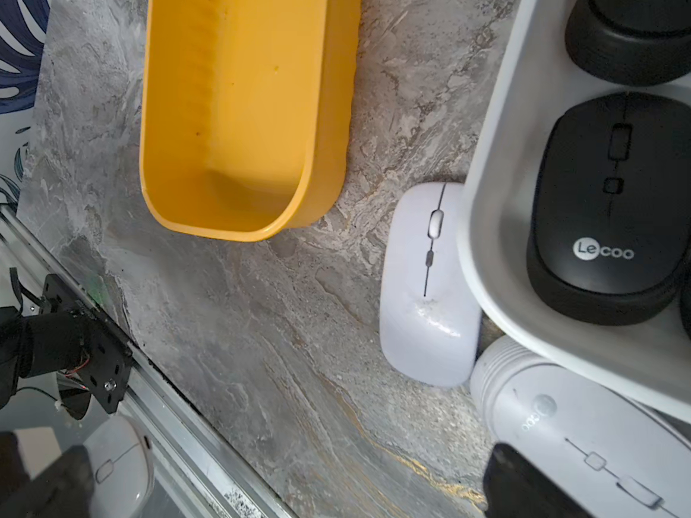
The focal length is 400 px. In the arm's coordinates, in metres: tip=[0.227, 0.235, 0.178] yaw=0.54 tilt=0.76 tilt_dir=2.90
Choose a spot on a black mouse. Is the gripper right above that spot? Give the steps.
Black mouse: at (621, 166)
Where the gripper would land: (450, 351)
Gap right in the image: about 0.075 m
Gap up in the image: about 0.084 m
Image right, in the arm's axes = (cos(yaw), sin(yaw)) = (cos(0.54), sin(0.54)) = (0.858, 0.514)
Image up, in the arm's axes = (-sin(yaw), cos(yaw)) = (-0.514, 0.858)
Move = gap right * image right + gap up * image up = 0.075 * (0.858, 0.514) + 0.084 * (-0.514, 0.858) = (0.021, 0.111) m
Goal = tip + move = (0.227, 0.235) + (0.021, 0.111) = (0.248, 0.346) m
Distance to move = sqrt(0.021^2 + 0.111^2) = 0.113 m
Lined up (within 0.02 m)? 0.113 >= 0.02, so no
